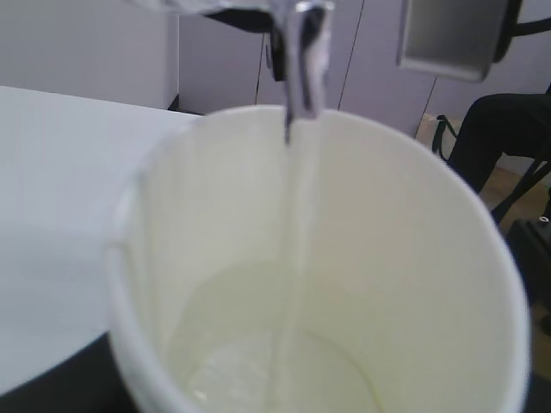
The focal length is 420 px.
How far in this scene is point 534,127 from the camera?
3.944ft

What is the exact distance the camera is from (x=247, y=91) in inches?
73.17

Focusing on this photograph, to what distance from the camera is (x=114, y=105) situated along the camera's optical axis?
1.437ft

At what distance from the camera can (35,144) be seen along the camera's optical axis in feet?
1.165

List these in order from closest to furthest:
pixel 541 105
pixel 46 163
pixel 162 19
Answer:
pixel 46 163
pixel 541 105
pixel 162 19

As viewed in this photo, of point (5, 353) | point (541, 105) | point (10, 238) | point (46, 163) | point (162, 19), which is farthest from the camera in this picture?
point (162, 19)

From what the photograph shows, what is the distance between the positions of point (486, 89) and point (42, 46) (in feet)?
5.847

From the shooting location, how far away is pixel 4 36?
67.2cm

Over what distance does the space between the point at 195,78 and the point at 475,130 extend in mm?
1130

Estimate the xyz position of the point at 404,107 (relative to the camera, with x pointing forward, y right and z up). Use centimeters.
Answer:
(195.6, 59.1, 39.3)

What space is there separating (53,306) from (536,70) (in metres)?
2.134

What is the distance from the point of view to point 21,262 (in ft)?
0.813

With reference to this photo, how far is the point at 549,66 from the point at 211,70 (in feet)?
4.769

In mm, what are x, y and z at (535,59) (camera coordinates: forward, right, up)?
(1826, 1109, 567)

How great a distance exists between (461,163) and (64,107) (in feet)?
4.121

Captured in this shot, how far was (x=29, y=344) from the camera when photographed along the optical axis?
20.6 centimetres

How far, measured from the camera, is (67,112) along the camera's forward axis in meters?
0.410

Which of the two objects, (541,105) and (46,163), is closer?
(46,163)

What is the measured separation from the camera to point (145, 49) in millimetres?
1339

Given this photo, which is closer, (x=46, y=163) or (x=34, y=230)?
(x=34, y=230)

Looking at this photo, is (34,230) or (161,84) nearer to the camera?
(34,230)

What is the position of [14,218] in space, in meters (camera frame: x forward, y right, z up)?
(0.277, -0.169, -0.017)

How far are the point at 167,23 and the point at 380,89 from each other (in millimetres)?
945
